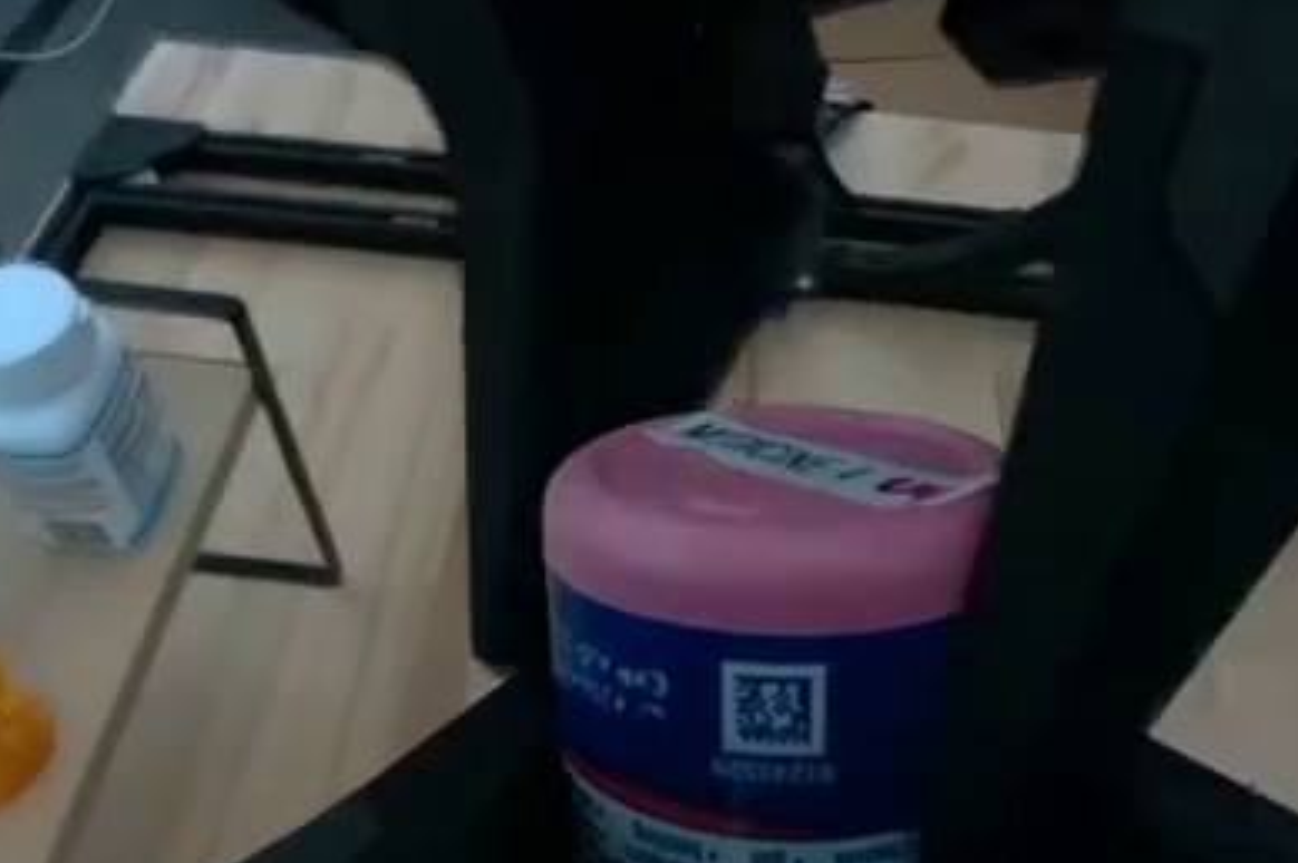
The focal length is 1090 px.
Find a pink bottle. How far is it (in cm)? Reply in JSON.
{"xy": [764, 757], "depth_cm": 7.6}
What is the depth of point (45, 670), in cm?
32.0
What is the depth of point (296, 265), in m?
0.634
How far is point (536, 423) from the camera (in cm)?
10.7
